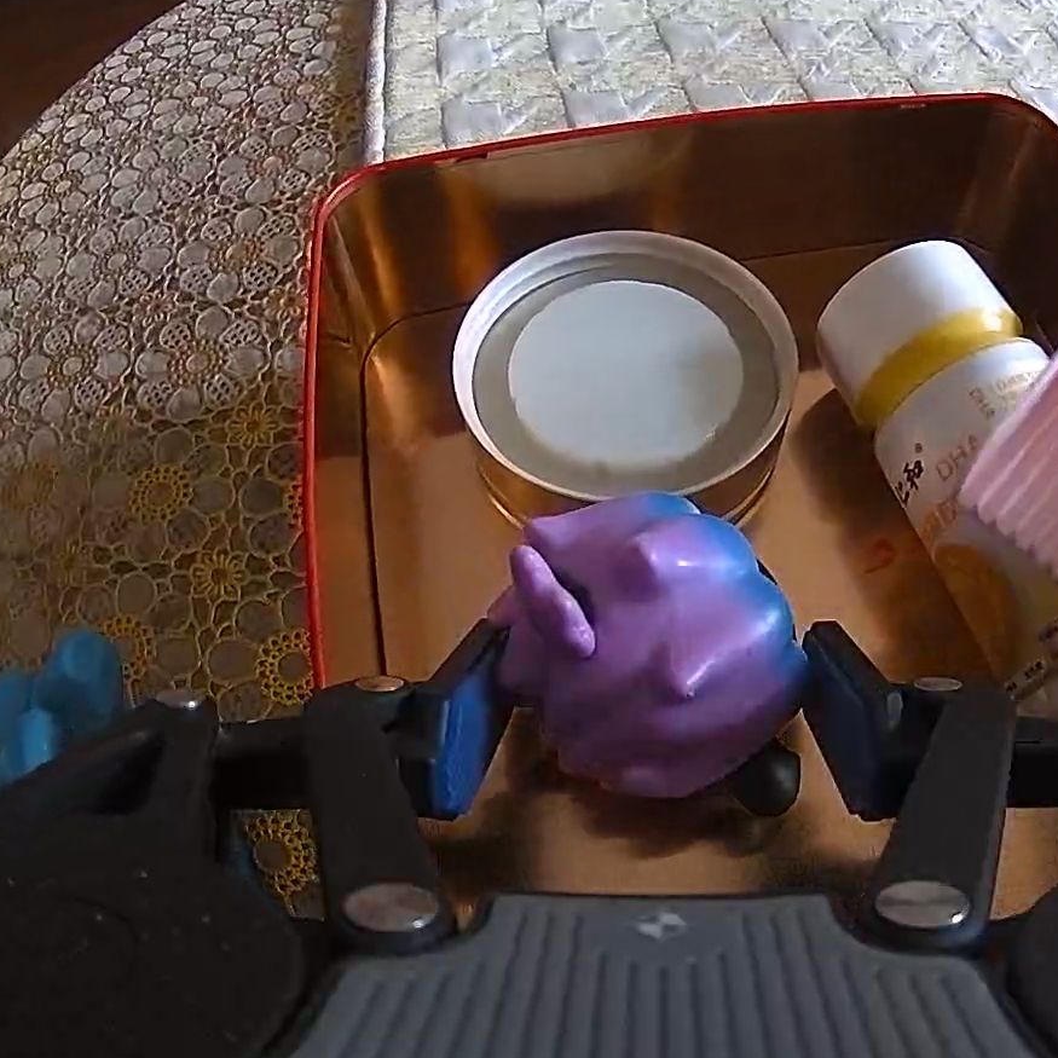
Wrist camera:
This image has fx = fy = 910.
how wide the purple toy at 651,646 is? 4.0 cm
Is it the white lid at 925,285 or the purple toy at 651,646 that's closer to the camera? The purple toy
